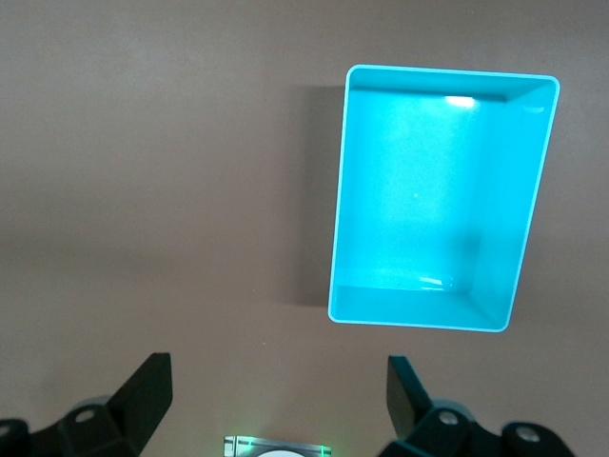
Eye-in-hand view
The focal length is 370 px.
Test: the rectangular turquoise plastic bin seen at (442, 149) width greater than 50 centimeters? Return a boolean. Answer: false
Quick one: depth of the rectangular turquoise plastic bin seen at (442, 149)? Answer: 52.6 centimeters
